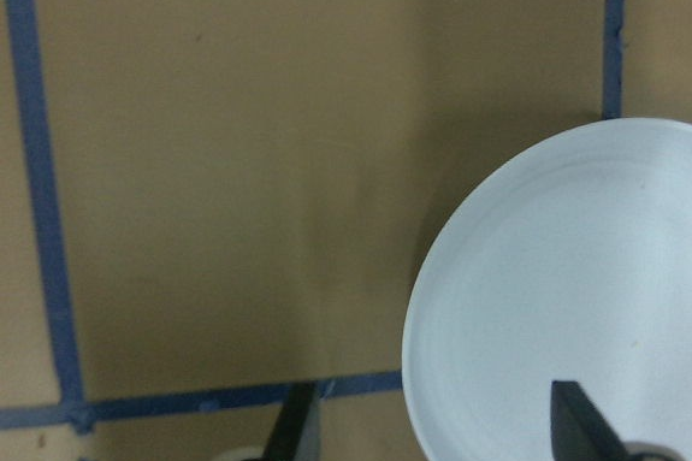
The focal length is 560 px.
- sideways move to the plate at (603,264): right by 9.9cm
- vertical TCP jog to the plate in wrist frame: up by 1.3cm
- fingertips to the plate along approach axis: 13.6cm
